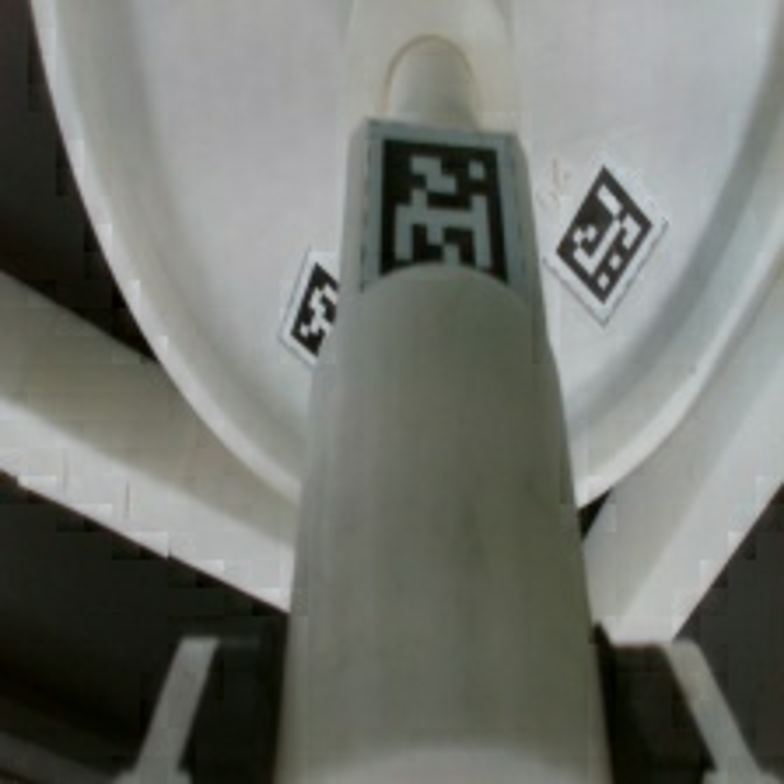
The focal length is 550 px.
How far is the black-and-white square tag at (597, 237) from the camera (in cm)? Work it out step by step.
True size ≈ 2.4 cm
Edges: (571, 221), (643, 264)
Size in the image = √((643 - 571)² + (264 - 221)²) = 84 px
Depth = focal length × true size / size in the image = 550 × 2.4 / 84 = 15.7 cm
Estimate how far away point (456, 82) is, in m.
0.138
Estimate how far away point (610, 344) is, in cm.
18.3
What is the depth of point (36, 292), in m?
0.193
